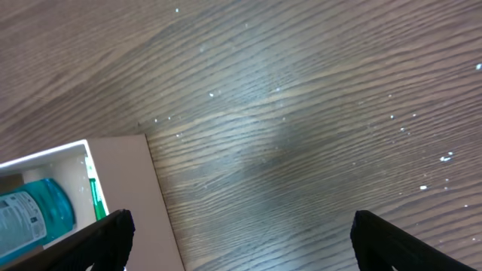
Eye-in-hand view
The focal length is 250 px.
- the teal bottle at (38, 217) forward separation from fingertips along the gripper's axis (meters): 0.13
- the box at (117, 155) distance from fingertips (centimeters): 19
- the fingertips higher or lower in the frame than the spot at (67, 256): higher
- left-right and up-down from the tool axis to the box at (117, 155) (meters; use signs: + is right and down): -0.12, 0.05
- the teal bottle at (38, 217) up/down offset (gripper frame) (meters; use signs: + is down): 0.13
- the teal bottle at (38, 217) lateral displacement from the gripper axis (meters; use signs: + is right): -0.23
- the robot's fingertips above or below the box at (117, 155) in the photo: below
